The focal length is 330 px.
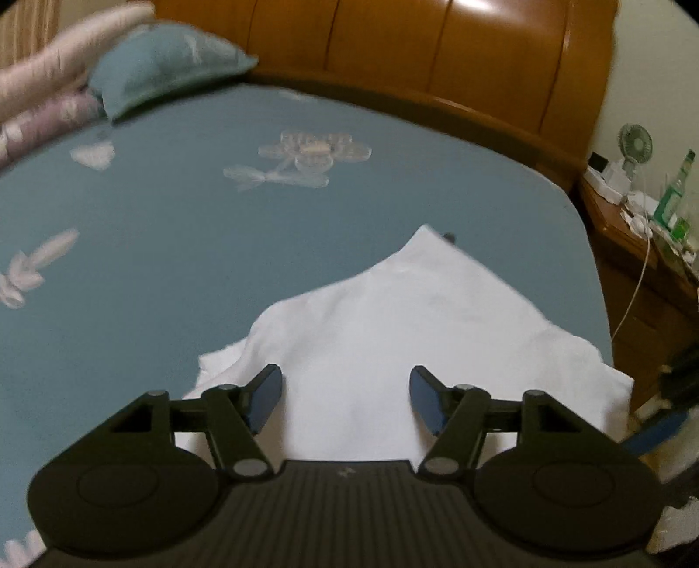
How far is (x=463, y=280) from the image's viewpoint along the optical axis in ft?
0.775

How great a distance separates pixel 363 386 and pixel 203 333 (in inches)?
4.33

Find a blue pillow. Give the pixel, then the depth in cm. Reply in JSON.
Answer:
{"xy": [166, 61], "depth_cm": 49.9}

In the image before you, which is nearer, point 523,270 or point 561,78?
point 523,270

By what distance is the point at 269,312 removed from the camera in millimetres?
191

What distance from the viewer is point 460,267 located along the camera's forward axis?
243mm

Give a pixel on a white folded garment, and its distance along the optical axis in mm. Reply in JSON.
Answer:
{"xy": [415, 315], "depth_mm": 214}

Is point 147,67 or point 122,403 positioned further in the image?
point 147,67

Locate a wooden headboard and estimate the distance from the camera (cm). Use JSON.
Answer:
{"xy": [393, 57], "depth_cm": 58.2}

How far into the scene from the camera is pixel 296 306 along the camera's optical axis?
20.1cm

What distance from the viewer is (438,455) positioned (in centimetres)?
6.9

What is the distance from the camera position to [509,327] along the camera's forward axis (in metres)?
0.214

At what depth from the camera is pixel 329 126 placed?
0.540 meters

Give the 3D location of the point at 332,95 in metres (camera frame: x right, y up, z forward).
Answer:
(-0.035, 0.486, 0.681)

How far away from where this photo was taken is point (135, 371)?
0.170 metres

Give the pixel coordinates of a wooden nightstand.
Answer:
(647, 280)

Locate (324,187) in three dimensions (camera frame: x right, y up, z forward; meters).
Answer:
(-0.026, 0.128, 0.363)

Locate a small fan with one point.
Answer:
(634, 144)

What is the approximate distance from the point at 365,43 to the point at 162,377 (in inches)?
30.26

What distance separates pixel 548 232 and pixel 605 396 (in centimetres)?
29.9

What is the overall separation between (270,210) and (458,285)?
0.637ft

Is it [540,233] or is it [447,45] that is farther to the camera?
[447,45]

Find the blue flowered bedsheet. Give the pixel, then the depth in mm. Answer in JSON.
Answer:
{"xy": [175, 262], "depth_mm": 240}
